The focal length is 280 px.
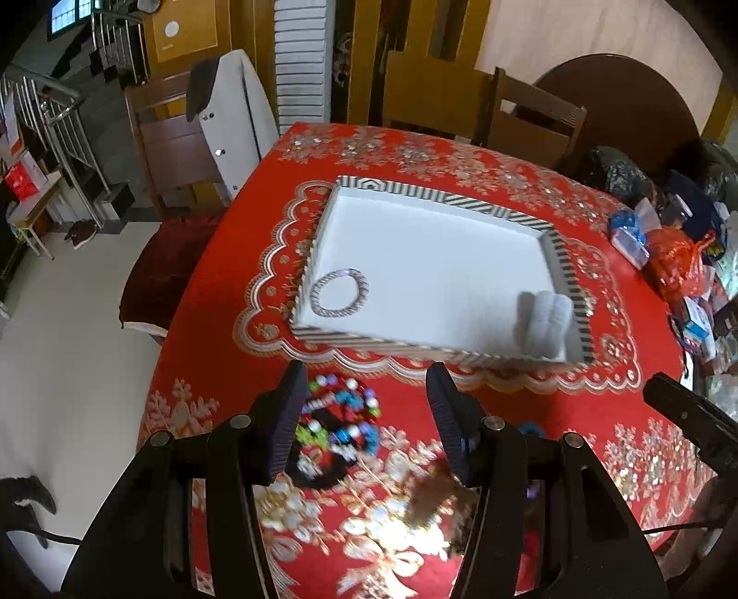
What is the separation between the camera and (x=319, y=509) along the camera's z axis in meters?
0.19

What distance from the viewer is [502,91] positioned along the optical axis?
2.097 feet

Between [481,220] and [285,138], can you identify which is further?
[285,138]

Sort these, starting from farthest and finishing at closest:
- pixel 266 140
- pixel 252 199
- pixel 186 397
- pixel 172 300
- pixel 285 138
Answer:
pixel 266 140
pixel 172 300
pixel 285 138
pixel 252 199
pixel 186 397

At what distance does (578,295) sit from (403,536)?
33.6cm

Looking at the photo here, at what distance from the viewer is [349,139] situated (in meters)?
0.49

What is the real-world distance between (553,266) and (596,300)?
102 mm

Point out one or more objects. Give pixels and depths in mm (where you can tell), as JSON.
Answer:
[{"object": "beaded silver bracelet", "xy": [339, 294]}, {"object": "striped-rim tray", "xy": [443, 199], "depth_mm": 362}, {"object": "white coat", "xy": [231, 125], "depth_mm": 619}, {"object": "fluffy pale scrunchie", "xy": [544, 323], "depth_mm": 263}]

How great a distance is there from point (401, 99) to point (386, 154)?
0.54m

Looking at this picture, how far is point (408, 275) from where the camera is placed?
1.040 ft

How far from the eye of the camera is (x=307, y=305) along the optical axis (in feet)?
0.92

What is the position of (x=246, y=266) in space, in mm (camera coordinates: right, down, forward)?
(-138, -41, 309)

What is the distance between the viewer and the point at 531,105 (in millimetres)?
658

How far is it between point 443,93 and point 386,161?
584mm

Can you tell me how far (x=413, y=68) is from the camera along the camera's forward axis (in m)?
0.69

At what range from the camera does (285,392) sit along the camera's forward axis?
91mm

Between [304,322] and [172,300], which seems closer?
[304,322]

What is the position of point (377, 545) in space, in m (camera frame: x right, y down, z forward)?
(0.010, 0.205, 0.173)
